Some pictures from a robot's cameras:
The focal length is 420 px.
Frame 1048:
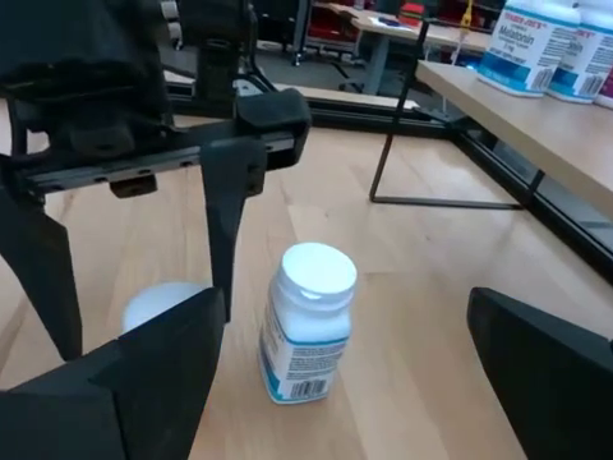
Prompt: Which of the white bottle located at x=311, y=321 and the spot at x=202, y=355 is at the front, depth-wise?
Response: the spot at x=202, y=355

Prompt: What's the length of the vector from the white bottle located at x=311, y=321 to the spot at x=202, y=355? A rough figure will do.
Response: 12 cm

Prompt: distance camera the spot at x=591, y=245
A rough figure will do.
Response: 42 cm

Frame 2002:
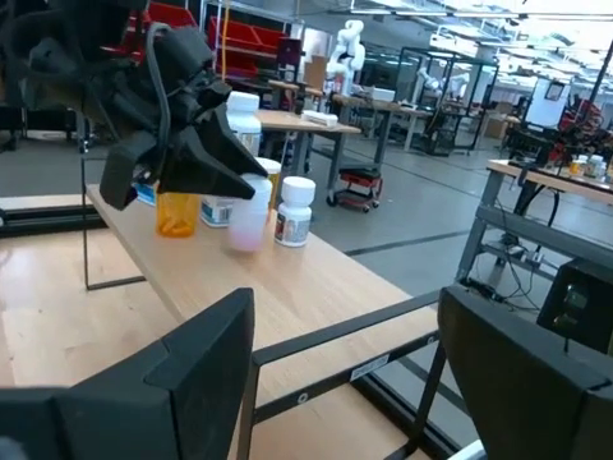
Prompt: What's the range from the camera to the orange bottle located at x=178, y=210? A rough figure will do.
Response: 40 cm

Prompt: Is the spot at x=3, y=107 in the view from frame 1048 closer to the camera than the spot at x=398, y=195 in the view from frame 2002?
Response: yes

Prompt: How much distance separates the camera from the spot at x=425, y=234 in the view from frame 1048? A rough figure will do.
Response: 40 cm

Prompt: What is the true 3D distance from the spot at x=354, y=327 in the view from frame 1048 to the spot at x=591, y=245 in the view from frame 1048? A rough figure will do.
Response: 29 cm

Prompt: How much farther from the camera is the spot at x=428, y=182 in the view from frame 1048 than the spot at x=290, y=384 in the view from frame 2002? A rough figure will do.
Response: 26 cm

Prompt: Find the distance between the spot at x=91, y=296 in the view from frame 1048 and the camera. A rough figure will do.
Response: 27 cm

